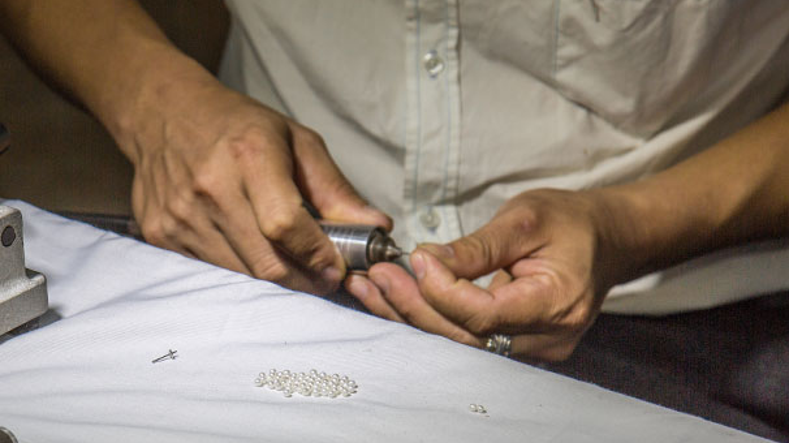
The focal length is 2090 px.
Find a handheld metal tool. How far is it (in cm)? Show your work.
Position in the image: (340, 235)
Endpoints: (59, 214), (402, 250)
Span in pixels = √((402 - 59)² + (250 - 214)²) = 345 px
Physical span ≈ 20.4 cm
Depth = focal length × physical span / span in pixels = 2090 × 20.4 / 345 = 123.6 cm
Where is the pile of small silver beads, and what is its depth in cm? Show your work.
Position in the image: (307, 383)
Endpoints: (257, 379), (358, 387)
Span in pixels = √((358 - 257)² + (387 - 379)²) = 101 px
Physical span ≈ 5.1 cm
Depth = focal length × physical span / span in pixels = 2090 × 5.1 / 101 = 105.5 cm
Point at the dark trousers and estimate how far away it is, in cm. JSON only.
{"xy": [720, 366], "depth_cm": 136.4}
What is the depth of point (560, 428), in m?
1.017
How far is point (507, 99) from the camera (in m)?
1.382
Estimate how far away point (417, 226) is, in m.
1.431
